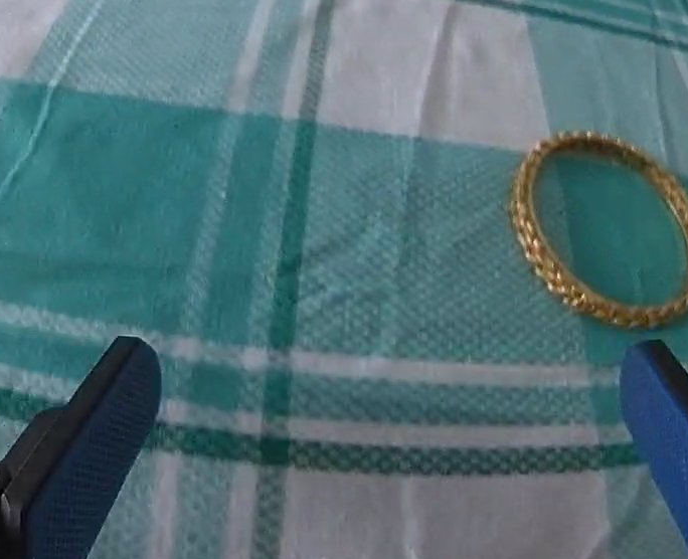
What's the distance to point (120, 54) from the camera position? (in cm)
Roughly 17.9cm from the viewpoint.
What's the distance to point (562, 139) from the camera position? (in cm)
I'd estimate 18.5cm.
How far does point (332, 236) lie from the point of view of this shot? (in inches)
Somewhere near 6.3in.
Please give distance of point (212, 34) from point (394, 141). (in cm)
I'd say 7.1cm.
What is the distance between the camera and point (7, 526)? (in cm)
Estimated at 6.8cm.
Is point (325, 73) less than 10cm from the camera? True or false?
false
